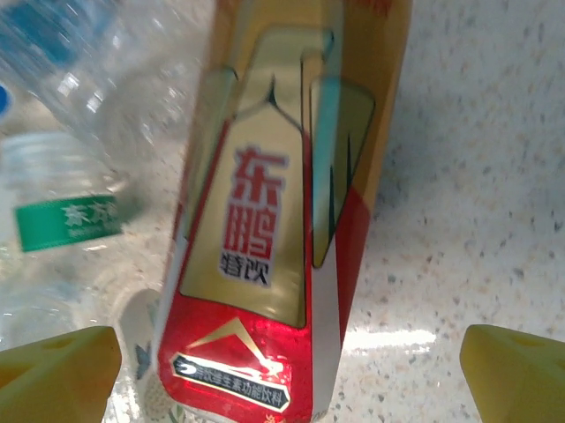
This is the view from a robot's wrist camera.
the spot at (103, 397) distance from viewpoint: 86 millimeters
farther from camera (the spot at (248, 132) vs the spot at (512, 241)): The spot at (512, 241)
the spot at (182, 239) depth: 104 millimeters
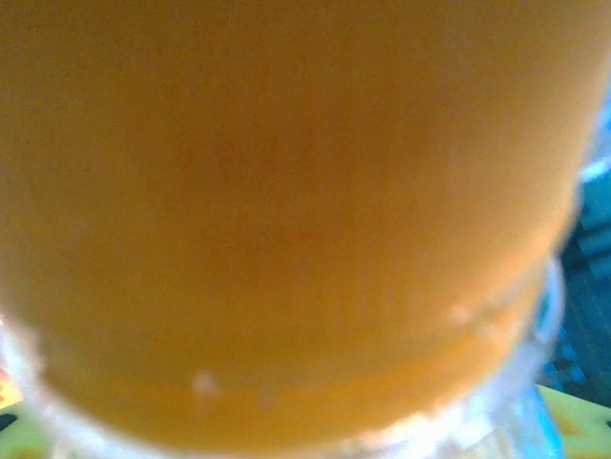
the spot at (549, 423) distance from viewpoint: 63 millimeters
farther from camera (the spot at (495, 451) vs the spot at (610, 317)): The spot at (610, 317)
the spot at (597, 302) depth: 682 millimeters
